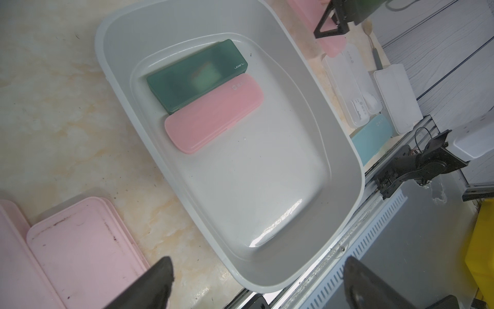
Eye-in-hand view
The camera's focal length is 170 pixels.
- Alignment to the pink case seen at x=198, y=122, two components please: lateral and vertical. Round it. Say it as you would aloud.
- left by ten centimetres, then up by one centimetre
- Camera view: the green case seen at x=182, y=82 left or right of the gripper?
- left
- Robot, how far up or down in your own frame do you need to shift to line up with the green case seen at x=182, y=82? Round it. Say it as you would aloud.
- up by seven centimetres
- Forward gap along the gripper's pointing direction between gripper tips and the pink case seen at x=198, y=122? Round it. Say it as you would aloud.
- twenty-five centimetres
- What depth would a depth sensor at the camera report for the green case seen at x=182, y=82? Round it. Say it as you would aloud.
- thirty-two centimetres
